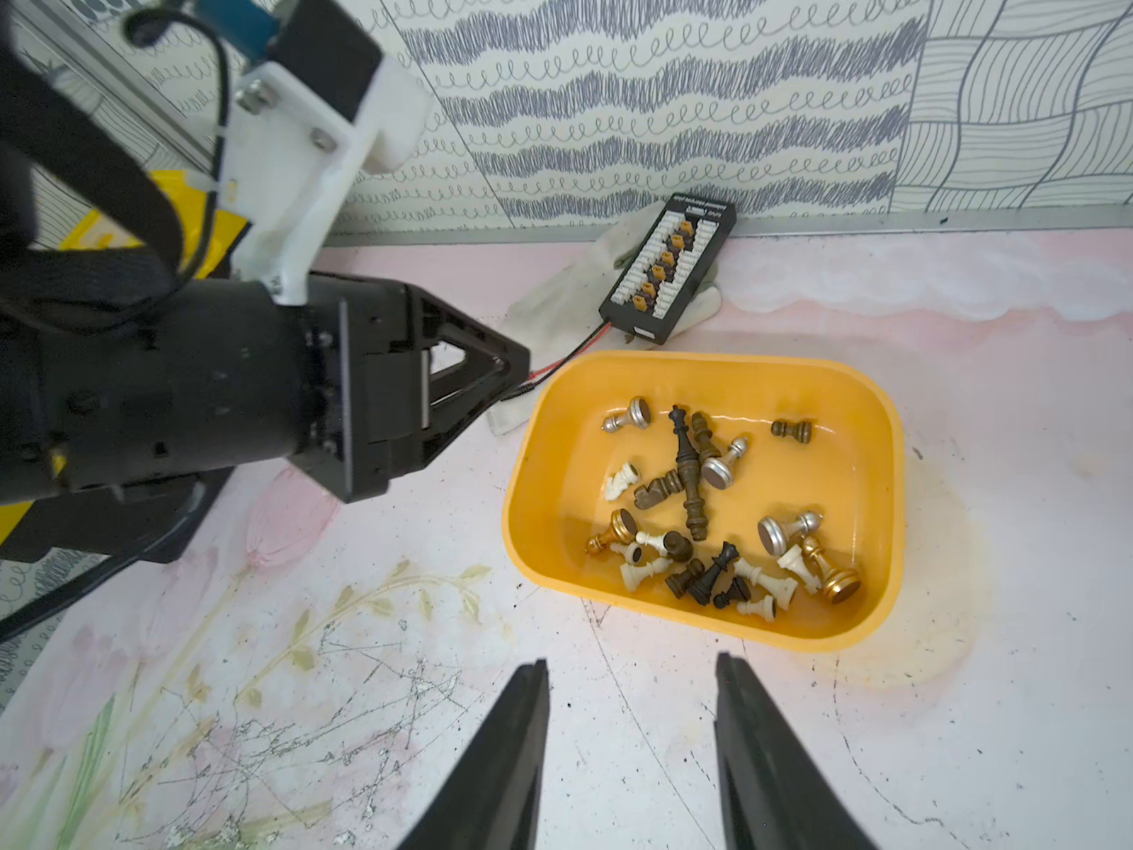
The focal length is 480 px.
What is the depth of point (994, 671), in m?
0.265
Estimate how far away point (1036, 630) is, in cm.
26.8
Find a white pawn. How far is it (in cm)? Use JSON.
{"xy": [779, 586], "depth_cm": 30.1}
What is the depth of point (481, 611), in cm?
37.1
